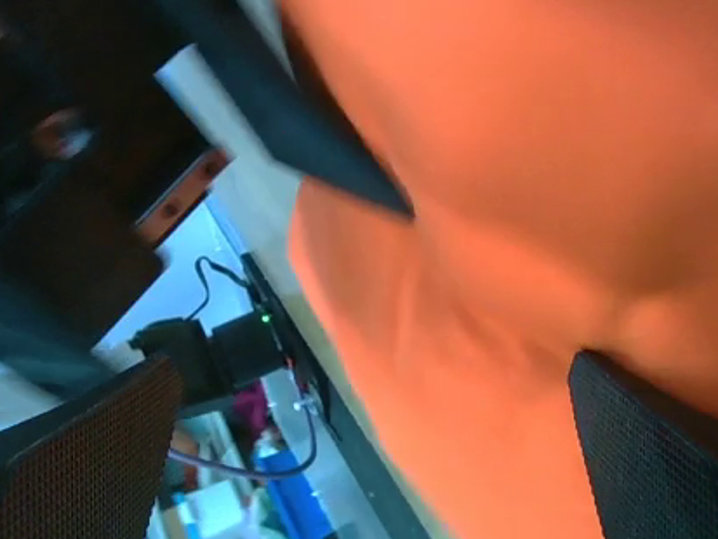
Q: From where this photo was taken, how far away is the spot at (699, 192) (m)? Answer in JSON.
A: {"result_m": 0.103}
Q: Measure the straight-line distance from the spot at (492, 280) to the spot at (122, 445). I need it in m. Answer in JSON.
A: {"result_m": 0.087}
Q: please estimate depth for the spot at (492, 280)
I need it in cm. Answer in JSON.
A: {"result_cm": 16.0}
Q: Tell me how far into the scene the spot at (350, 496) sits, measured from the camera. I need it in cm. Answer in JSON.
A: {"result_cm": 70.6}
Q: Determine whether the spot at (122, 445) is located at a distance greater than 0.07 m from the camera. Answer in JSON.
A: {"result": true}
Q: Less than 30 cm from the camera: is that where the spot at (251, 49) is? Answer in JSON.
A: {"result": true}
